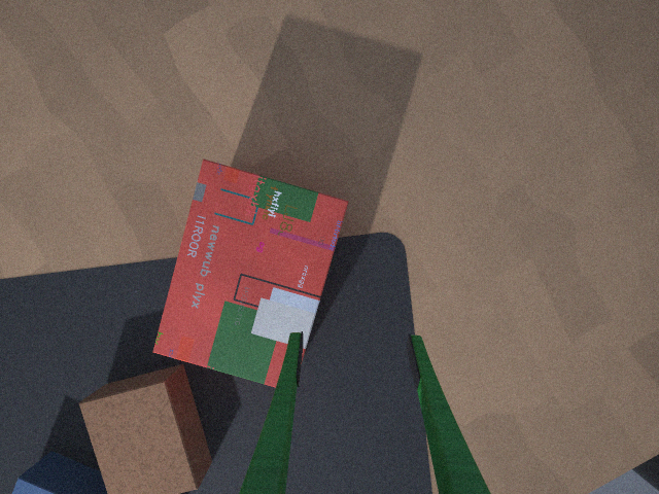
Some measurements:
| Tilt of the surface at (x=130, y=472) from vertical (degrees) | 90 deg |
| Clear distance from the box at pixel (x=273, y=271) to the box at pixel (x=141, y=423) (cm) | 2.6 centimeters |
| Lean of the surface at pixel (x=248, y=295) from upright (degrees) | 90 deg |
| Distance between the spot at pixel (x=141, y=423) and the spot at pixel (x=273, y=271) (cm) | 14.0 centimeters |
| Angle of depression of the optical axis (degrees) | 86 deg |
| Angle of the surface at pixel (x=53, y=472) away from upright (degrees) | 0 deg |
